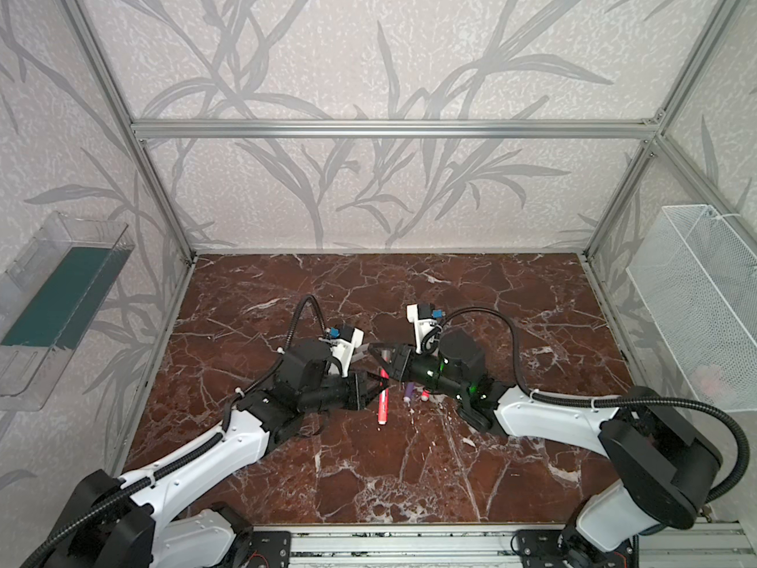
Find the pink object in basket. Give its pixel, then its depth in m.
(708, 384), 0.741 m
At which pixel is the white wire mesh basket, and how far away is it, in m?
(748, 348), 0.620 m
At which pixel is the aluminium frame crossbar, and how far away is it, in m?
(145, 131), 0.953 m
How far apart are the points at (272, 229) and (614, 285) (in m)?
0.984
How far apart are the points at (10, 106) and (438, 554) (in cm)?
104.3
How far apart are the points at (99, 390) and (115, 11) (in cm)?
74.6
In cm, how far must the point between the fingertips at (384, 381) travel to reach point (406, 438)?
17.5
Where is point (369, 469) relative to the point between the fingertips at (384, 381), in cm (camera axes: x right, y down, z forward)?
-2.8, 18.9, 5.4
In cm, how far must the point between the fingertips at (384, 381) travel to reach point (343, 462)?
20.7
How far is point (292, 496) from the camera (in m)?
0.821
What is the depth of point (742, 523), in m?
0.781
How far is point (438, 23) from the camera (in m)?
0.826
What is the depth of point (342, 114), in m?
0.966
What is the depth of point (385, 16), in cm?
81.5
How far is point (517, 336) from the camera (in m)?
1.067
